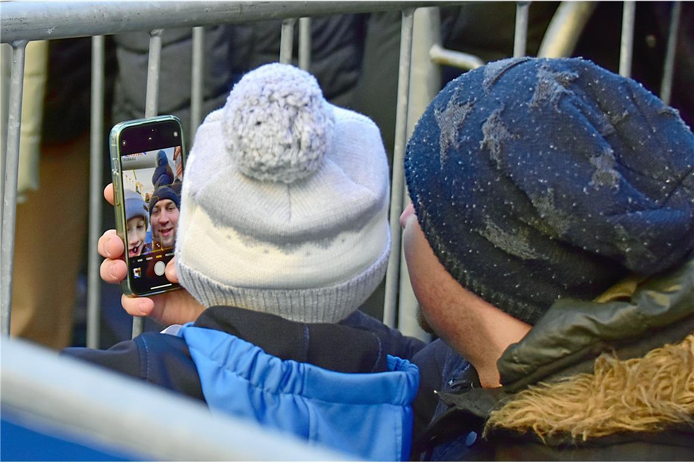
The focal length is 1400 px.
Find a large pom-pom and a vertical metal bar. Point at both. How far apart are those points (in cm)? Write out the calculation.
Large pom-pom: pixel (277, 124), depth ≈ 138.5 cm
Vertical metal bar: pixel (400, 167), depth ≈ 208.2 cm
Gap across the image ≈ 14.8 cm
Depth gap = 208.2 - 138.5 = 69.7 cm
Straight-line distance = √(gap across the image² + depth gap²) = √(14.8² + 69.7²) = 71.3 cm
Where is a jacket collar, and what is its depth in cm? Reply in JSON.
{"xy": [301, 339], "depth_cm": 144.4}
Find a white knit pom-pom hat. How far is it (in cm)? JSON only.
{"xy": [283, 203], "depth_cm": 142.7}
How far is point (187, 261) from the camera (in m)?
1.48
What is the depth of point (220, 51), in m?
2.54
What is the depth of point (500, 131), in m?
1.41
